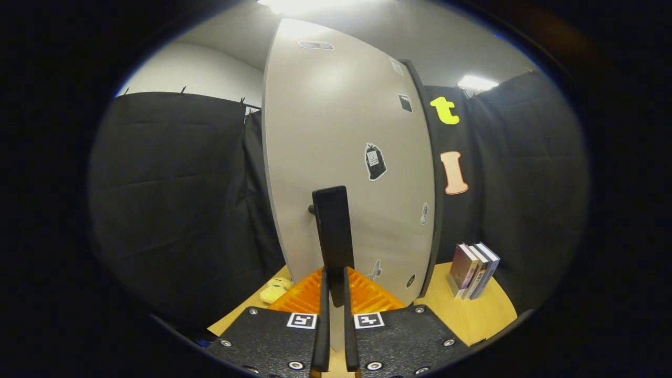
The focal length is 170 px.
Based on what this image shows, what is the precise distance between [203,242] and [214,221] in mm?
188

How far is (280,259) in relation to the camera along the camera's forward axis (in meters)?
1.17

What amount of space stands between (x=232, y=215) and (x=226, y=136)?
2.265ft

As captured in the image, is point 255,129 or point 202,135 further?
point 255,129

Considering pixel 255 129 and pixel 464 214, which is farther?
pixel 255 129

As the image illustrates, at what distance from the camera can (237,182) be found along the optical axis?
1107 mm

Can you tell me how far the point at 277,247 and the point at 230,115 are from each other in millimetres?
1278

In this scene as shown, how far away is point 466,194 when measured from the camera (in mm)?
792

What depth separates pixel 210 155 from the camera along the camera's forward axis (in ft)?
2.99

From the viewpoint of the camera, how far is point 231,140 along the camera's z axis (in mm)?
1074

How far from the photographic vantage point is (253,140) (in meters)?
1.19

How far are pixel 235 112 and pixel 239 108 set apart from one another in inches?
2.89

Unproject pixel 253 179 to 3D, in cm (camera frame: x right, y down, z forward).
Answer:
(-64.9, -14.3, 117.8)

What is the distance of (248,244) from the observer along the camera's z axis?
110.7cm

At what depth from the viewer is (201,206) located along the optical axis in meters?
0.84

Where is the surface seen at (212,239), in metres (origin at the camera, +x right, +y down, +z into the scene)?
(-0.840, 0.328, 0.875)

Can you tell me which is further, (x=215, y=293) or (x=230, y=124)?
(x=230, y=124)
